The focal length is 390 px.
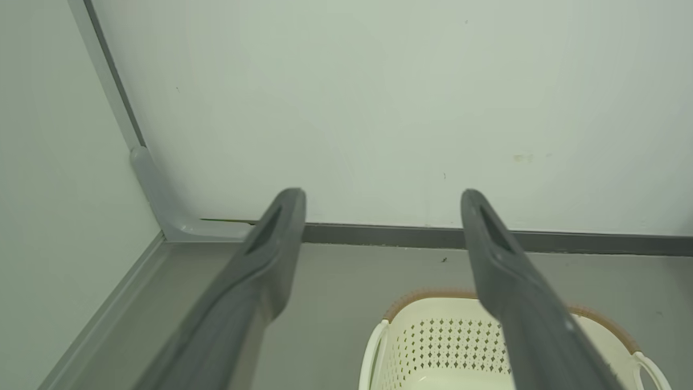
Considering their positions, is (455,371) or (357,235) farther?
(357,235)

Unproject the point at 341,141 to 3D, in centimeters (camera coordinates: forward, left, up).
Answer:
(68.7, 0.7, 9.4)

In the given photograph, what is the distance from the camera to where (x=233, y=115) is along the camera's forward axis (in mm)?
698

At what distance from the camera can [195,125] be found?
0.73 m

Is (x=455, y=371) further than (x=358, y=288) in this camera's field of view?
No

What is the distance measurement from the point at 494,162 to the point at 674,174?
0.30m

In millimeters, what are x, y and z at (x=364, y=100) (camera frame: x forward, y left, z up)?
(632, -31, 153)

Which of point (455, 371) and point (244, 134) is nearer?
point (455, 371)

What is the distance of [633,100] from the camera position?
1.765 ft

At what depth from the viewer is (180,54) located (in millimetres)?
648

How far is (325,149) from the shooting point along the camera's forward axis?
70.3cm

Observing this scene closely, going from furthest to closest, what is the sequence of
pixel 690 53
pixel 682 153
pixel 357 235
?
pixel 357 235
pixel 682 153
pixel 690 53

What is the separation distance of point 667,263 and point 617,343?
0.39 meters

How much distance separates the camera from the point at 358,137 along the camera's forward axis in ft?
2.22

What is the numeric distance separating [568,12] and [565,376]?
0.57m

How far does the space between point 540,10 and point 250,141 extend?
51.2cm

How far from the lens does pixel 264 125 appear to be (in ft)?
2.29

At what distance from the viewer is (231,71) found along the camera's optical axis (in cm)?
64.9

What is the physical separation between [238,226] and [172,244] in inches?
6.71

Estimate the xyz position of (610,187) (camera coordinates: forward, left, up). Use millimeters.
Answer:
(632, -455, 12)

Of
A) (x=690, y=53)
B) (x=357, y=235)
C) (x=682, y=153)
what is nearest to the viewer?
(x=690, y=53)

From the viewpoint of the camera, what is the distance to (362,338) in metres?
0.64

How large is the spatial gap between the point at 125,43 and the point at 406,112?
1.549 ft
